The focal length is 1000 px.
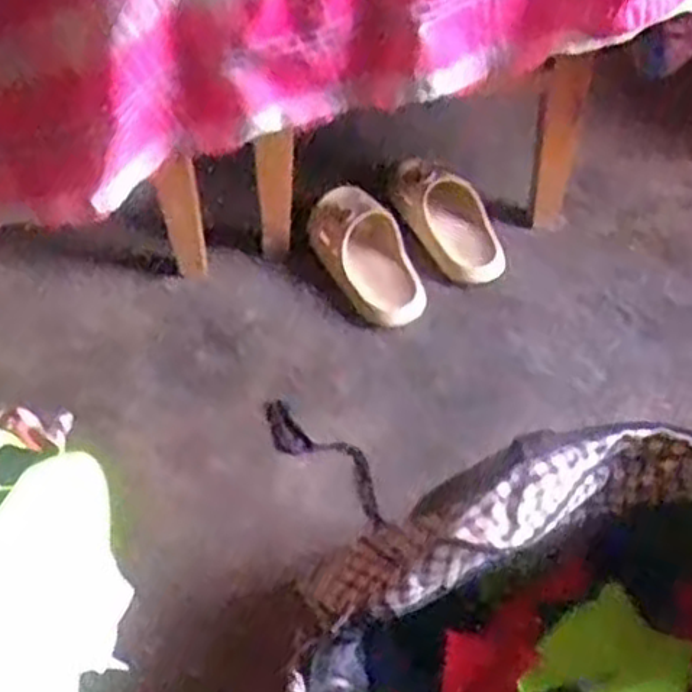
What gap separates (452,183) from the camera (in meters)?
1.191

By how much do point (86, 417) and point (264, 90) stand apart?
0.395 meters

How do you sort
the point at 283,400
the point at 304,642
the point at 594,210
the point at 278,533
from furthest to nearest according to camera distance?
the point at 594,210
the point at 283,400
the point at 278,533
the point at 304,642

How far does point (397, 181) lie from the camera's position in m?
1.209

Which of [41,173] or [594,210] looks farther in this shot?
[594,210]

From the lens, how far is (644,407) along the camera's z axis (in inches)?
42.02

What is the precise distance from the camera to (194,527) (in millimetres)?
962

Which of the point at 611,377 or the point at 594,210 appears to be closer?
the point at 611,377

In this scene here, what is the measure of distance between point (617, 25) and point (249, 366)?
527 mm

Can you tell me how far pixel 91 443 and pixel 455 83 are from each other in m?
0.512

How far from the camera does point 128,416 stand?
1.082 metres

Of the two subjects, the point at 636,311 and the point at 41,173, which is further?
the point at 636,311

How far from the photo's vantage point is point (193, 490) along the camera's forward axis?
0.988 metres

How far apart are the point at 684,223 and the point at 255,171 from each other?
1.737 ft

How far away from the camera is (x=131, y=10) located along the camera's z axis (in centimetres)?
86.5

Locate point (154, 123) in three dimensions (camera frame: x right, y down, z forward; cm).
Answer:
(-17.8, -20.7, 94.4)

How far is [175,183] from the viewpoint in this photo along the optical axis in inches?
44.06

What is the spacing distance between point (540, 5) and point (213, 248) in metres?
0.498

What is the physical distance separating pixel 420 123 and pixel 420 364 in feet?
1.034

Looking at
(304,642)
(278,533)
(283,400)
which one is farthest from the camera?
(283,400)

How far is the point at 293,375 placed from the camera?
1106 mm

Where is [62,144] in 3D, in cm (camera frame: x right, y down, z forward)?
(-27.2, -19.5, 98.7)

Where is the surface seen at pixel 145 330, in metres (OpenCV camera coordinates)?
(-0.226, -0.017, 1.151)
